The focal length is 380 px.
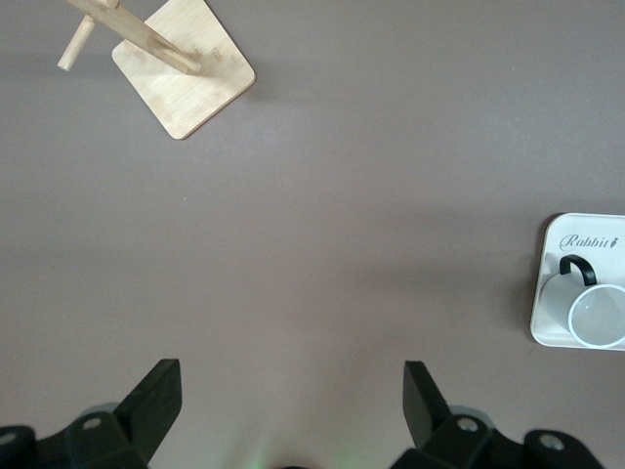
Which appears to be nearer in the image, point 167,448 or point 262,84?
point 262,84

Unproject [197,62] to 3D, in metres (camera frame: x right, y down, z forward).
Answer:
(-0.175, -0.261, 0.557)

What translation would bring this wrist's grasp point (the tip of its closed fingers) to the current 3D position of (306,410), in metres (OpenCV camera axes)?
(-0.007, 0.242, 0.503)

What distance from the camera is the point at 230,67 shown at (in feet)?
1.826

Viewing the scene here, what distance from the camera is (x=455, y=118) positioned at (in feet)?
1.857

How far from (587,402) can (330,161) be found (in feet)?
1.966

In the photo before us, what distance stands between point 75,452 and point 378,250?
541 mm

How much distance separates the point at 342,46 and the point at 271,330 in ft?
1.513

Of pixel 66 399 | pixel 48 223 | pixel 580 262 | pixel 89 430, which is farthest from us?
pixel 66 399

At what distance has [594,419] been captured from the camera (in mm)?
649

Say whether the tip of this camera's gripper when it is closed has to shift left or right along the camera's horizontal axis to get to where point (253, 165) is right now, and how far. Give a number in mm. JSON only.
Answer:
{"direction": "left", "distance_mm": 87}

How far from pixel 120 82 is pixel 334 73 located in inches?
12.89

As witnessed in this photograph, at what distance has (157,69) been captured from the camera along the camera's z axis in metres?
0.561

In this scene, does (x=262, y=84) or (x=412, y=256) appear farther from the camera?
(x=412, y=256)

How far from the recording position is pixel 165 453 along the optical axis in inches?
27.37

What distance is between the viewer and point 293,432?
2.217 ft

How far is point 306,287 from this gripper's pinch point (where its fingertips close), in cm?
46.1

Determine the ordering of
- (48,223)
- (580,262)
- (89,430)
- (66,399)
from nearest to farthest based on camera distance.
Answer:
1. (89,430)
2. (580,262)
3. (48,223)
4. (66,399)

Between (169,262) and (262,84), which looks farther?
(169,262)

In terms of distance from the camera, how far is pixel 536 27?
538mm

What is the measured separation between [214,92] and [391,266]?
38.3cm

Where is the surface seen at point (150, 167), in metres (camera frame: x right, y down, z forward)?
(-0.262, -0.113, 0.598)

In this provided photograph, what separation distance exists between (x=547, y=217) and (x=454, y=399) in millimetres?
340

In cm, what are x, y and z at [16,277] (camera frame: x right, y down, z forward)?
(-51.3, 6.6, 64.2)

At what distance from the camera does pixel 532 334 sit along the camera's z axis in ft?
2.013

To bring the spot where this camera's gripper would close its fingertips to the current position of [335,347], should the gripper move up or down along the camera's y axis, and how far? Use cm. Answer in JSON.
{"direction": "down", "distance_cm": 12.2}

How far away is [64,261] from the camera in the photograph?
63.3 centimetres
